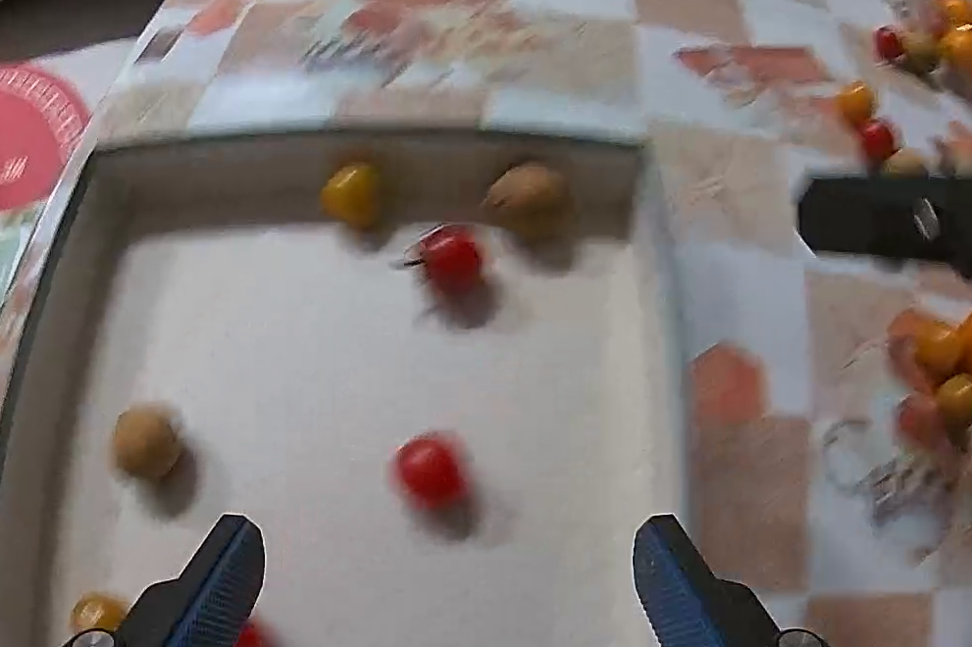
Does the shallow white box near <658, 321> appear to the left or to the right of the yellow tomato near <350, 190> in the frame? Right.
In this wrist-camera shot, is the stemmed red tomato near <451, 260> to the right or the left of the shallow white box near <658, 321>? Left.
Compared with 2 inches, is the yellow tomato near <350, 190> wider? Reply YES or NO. NO.
